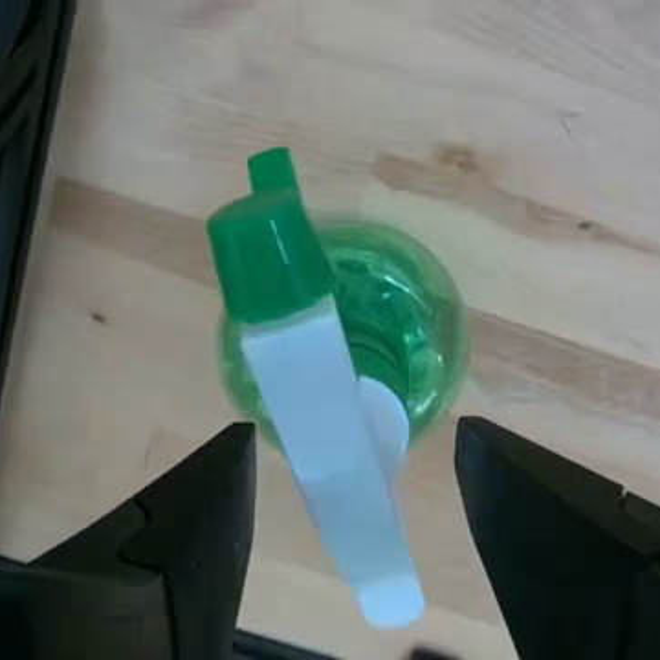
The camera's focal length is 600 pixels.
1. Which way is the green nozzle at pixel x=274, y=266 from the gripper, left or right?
left
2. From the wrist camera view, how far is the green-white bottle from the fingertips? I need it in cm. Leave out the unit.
2.0
